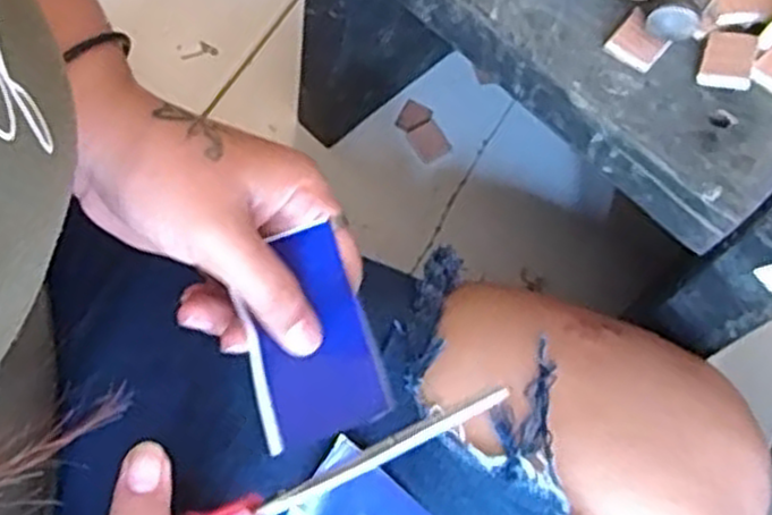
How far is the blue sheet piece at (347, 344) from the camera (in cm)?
30.0
